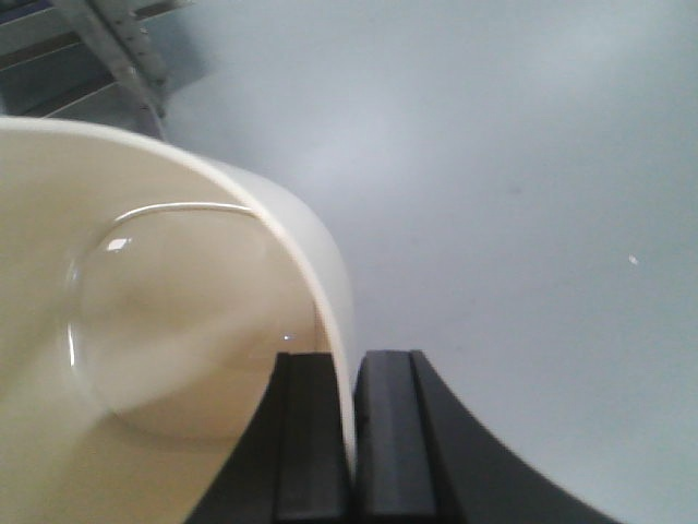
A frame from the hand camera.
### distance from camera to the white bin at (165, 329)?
19.1 cm

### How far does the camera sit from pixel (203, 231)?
18.4 cm

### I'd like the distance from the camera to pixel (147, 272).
18.7 cm

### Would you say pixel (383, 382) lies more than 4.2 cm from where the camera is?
yes

